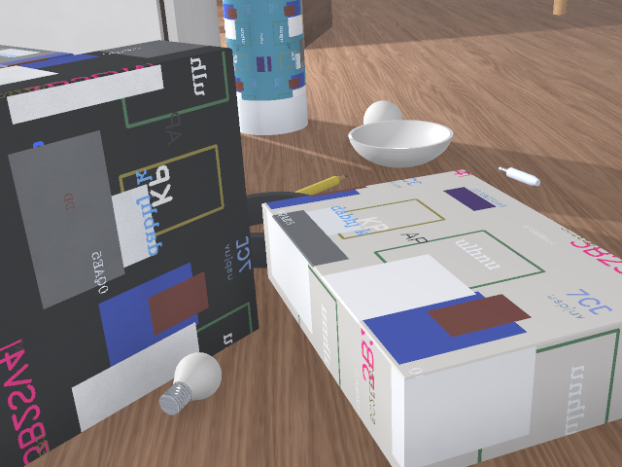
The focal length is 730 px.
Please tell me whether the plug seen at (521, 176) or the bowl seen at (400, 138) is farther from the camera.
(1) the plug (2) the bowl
(2)
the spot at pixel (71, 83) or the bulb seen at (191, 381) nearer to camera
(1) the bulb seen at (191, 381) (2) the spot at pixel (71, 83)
(2)
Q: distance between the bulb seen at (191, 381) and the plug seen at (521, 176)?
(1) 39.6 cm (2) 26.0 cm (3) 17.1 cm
(1)
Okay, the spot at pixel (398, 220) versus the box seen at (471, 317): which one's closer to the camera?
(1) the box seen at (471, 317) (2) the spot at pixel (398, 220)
(1)
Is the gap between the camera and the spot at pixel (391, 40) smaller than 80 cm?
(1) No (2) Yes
(1)
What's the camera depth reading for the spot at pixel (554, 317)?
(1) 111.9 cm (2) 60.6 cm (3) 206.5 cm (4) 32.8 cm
(4)
